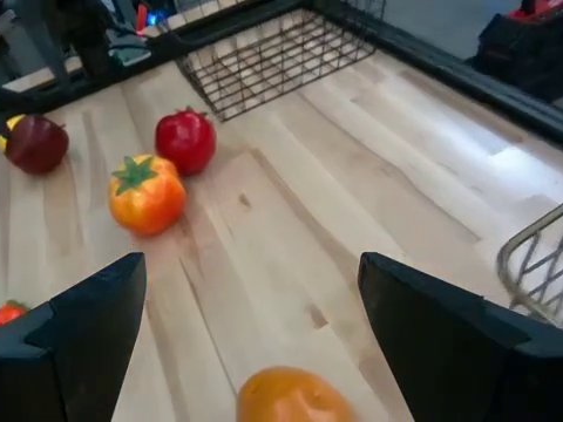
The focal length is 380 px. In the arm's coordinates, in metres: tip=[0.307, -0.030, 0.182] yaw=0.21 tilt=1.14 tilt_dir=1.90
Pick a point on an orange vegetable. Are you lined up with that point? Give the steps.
Orange vegetable: pixel (146, 189)
Where the gripper would land if lowered straight down: (310, 414)
Error right in the image ≈ -0.120 m
Error up in the image ≈ 0.195 m
Image right, in the arm's axes = (cos(yaw), sin(yaw)) = (cos(0.21), sin(0.21)) = (0.978, 0.208)
Image up, in the arm's axes = (-sin(yaw), cos(yaw)) = (-0.208, 0.978)
Move = error right × image right + error up × image up = -0.120 × (0.978, 0.208) + 0.195 × (-0.208, 0.978) = (-0.158, 0.166) m
Goal = tip + move = (0.307, -0.030) + (-0.158, 0.166) = (0.149, 0.136) m
Length of the move = √((-0.158)² + 0.166²) = 0.229 m
Lined up (within 0.02 m)? 0.229 ≥ 0.02, so no
